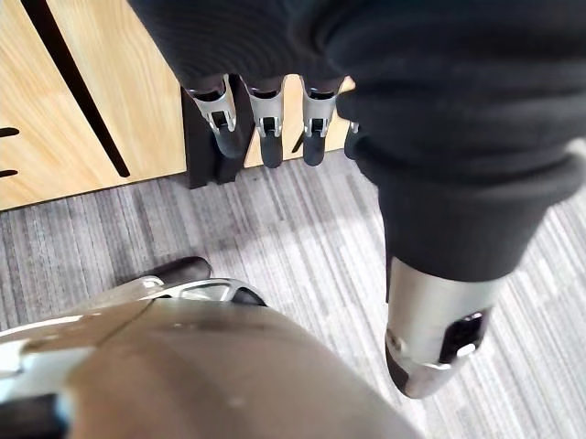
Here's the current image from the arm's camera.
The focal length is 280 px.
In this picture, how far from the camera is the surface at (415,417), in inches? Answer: 24.6
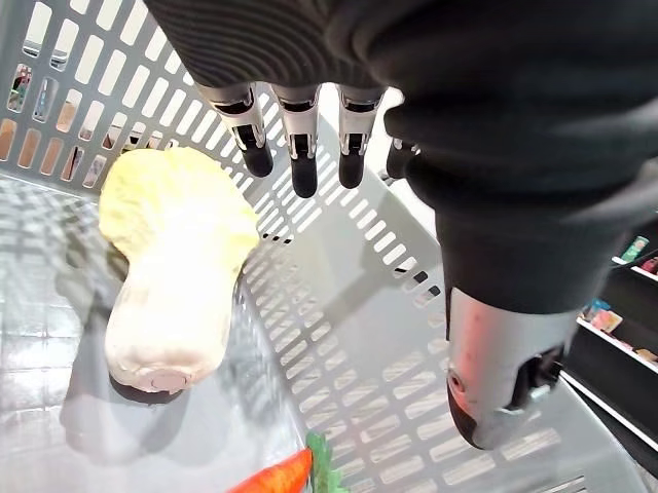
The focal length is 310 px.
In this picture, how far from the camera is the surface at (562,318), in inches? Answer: 2.8
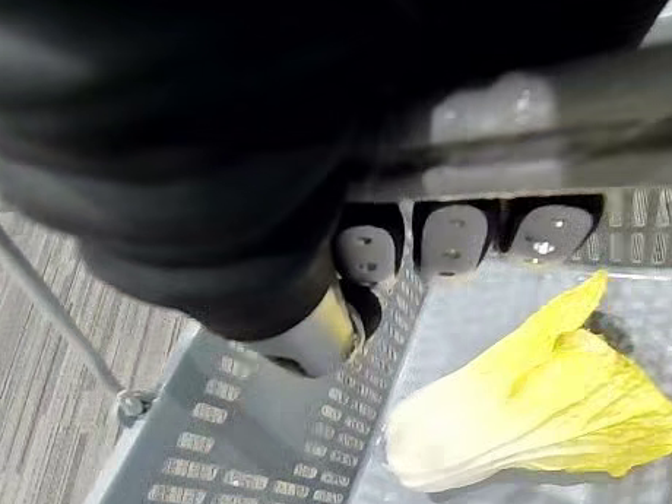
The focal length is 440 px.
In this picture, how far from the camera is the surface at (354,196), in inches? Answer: 3.0
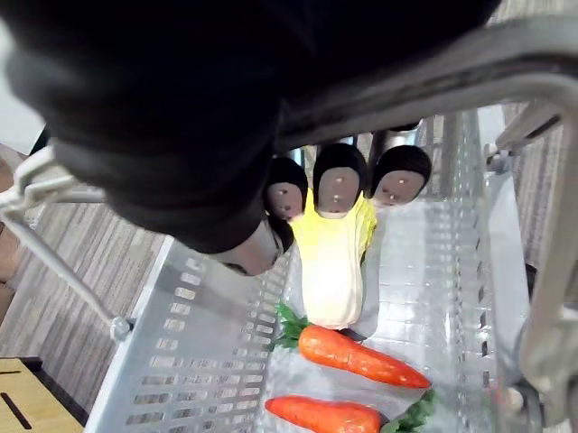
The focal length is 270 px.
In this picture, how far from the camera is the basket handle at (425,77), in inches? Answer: 2.0
